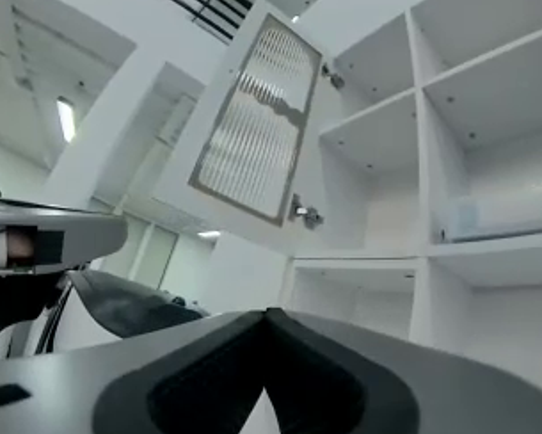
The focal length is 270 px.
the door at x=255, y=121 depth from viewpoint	54.9 cm
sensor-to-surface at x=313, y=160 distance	62.8 cm
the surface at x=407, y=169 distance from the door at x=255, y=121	44.2 cm
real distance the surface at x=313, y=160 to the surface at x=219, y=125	24.5 cm
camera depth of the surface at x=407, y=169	68.6 cm
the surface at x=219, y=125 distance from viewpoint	50.1 cm
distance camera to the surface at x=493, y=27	47.7 cm
